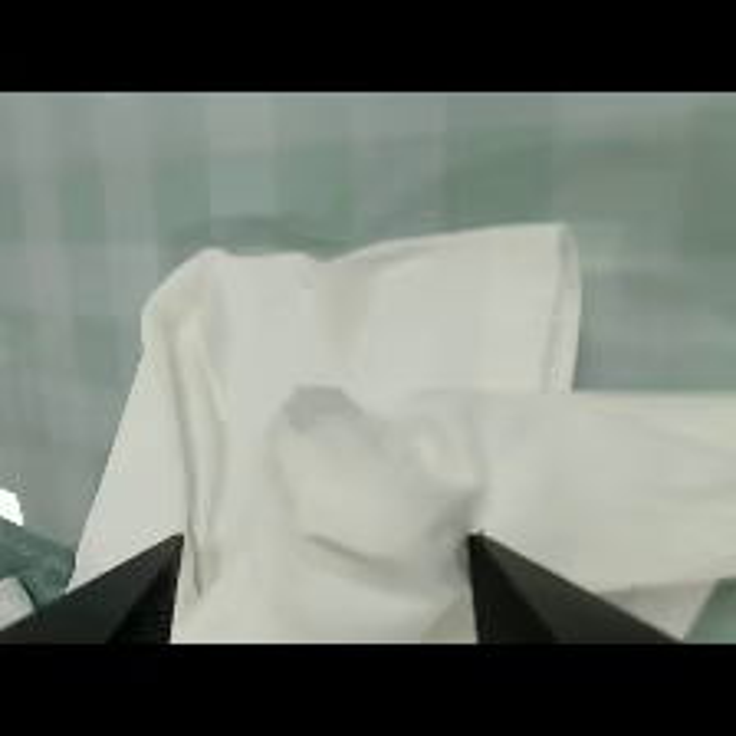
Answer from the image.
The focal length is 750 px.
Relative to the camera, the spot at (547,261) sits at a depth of 9.7in.
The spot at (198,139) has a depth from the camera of 13.0in.
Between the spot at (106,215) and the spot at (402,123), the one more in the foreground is the spot at (402,123).
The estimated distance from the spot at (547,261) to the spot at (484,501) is 3.4in.
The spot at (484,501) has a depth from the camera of 10.6in.
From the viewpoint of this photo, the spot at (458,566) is 11.0in away.
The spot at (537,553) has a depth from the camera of 10.3in.
